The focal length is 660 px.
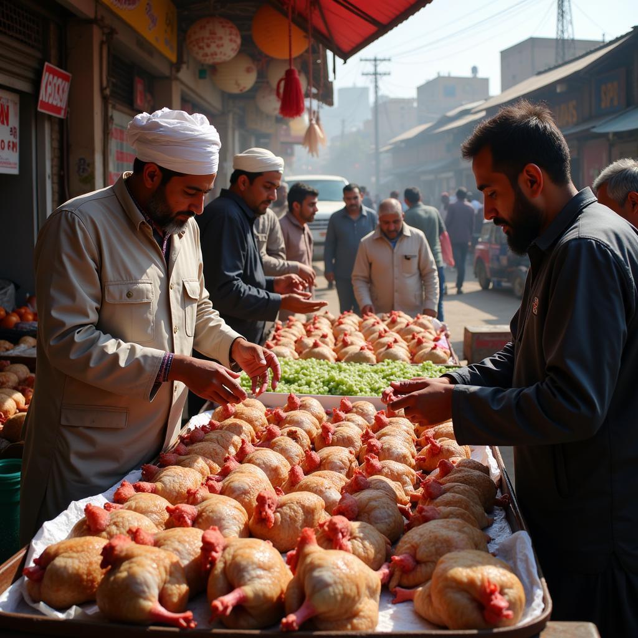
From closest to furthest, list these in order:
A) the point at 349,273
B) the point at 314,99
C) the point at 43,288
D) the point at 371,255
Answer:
the point at 43,288, the point at 371,255, the point at 349,273, the point at 314,99

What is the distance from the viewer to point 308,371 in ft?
13.9

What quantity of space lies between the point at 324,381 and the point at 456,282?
1351 centimetres

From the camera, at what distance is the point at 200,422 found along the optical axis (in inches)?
131

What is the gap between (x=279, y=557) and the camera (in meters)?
1.76

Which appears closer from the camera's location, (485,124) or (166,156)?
(485,124)

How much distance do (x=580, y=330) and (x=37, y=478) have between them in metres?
2.01

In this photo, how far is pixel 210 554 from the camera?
1732mm

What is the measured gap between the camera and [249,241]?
4695 mm

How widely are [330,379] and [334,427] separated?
1.05 m

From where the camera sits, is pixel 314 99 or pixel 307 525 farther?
pixel 314 99

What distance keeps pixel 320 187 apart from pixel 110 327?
17061 mm

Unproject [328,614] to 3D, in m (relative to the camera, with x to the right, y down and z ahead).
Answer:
(0.02, 0.70, 1.57)

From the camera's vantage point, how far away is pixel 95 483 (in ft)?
8.29

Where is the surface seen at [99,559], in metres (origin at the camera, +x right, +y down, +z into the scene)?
(-0.59, 0.65, 1.78)

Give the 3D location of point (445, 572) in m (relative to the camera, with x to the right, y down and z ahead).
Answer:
(0.31, 0.63, 1.65)

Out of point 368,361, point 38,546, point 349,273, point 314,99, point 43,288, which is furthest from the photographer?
point 314,99

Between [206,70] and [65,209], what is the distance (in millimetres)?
9407

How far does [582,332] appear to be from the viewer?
1746 millimetres

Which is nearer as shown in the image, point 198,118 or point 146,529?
point 146,529

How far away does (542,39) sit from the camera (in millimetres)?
43625

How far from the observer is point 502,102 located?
22141 millimetres

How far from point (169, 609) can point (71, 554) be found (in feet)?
1.10
